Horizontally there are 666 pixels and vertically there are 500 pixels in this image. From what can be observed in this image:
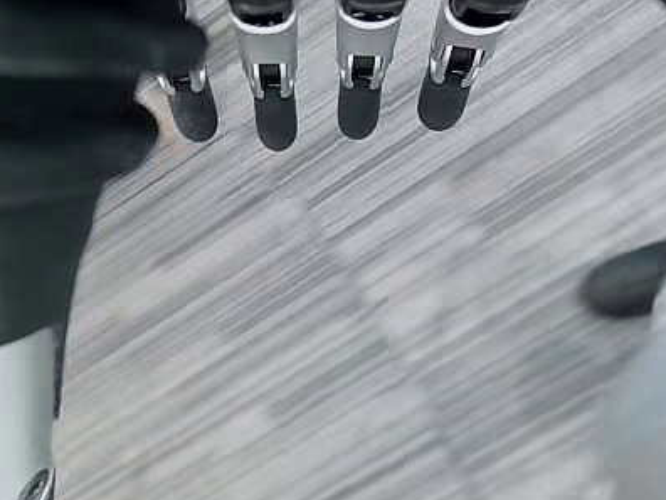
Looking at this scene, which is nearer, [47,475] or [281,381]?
[47,475]

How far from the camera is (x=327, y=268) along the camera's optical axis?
2.080 feet

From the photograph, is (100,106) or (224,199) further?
(224,199)

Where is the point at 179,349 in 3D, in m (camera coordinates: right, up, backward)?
(-0.189, -0.122, -0.630)

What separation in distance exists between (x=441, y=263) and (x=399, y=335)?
0.313 ft

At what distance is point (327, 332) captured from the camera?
2.050 ft

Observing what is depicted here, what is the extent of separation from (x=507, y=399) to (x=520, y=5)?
542 mm

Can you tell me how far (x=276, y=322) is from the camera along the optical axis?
2.063 feet

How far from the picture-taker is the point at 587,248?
0.621 meters

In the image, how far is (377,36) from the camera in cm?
15.4

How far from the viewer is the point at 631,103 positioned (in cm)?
63.8

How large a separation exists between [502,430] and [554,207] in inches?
9.81

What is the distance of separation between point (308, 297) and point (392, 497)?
238 mm

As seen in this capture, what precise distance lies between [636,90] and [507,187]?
0.567ft

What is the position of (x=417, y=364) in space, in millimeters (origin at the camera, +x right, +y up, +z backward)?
(93, -128, -615)

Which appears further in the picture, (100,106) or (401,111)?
(401,111)

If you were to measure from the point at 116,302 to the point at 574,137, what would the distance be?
1.874 feet

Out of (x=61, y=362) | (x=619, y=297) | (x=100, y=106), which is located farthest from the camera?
(x=619, y=297)

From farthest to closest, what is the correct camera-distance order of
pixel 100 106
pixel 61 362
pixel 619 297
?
pixel 619 297 > pixel 61 362 > pixel 100 106

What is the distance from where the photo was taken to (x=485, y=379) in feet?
1.999

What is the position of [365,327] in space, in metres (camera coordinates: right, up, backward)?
(0.036, -0.089, -0.623)

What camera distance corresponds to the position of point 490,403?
0.606 metres

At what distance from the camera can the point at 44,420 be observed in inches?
2.95
